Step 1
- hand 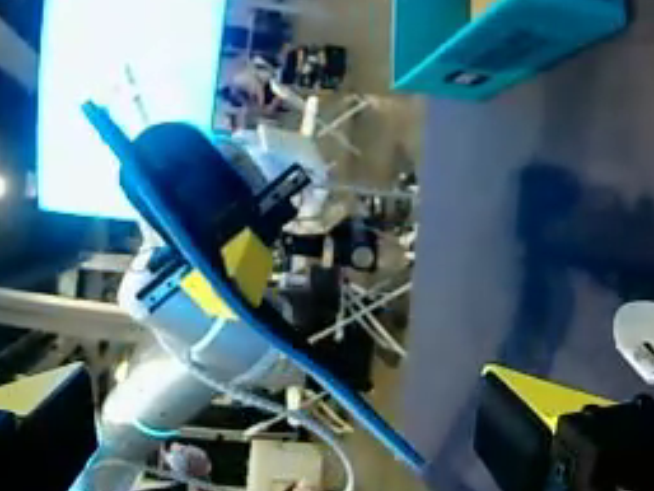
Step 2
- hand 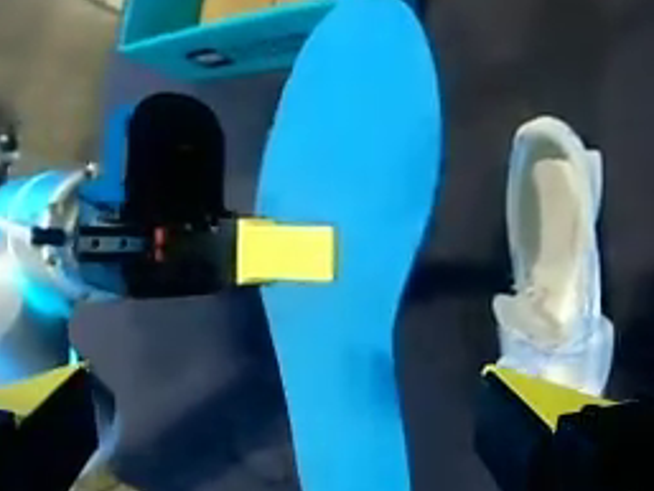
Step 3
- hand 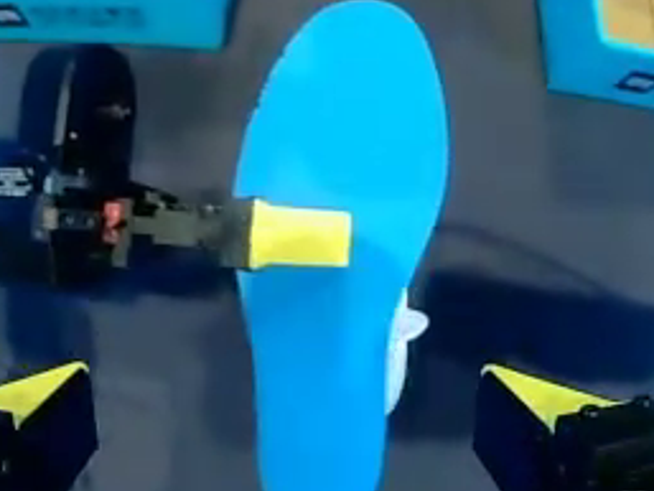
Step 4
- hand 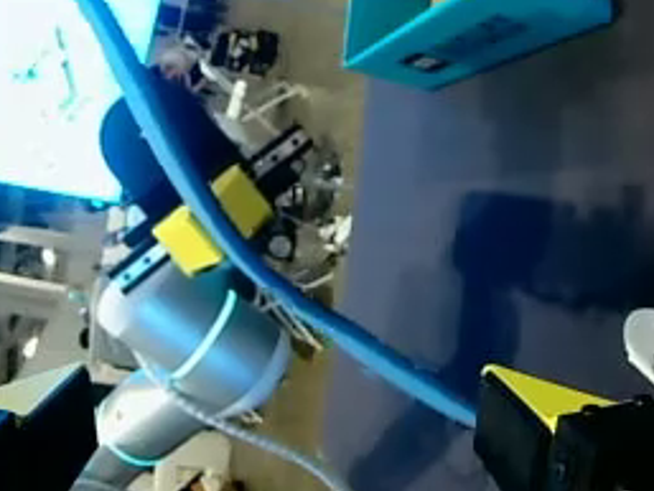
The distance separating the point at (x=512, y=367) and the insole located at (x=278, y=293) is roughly 43.8 centimeters.
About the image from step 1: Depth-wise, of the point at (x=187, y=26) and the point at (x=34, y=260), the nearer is the point at (x=187, y=26).
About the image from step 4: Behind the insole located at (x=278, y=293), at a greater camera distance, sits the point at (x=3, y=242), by 544.9 centimeters.
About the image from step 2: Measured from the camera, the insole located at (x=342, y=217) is 21.2 centimeters away.
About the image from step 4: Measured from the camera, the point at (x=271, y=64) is 475.7 centimeters away.
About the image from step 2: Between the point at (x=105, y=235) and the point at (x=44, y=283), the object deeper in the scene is the point at (x=44, y=283).
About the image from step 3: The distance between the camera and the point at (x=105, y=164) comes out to 21.7 centimeters.
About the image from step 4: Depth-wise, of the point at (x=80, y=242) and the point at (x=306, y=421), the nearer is the point at (x=306, y=421).
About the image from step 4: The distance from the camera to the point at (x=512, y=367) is 54.8 centimeters.
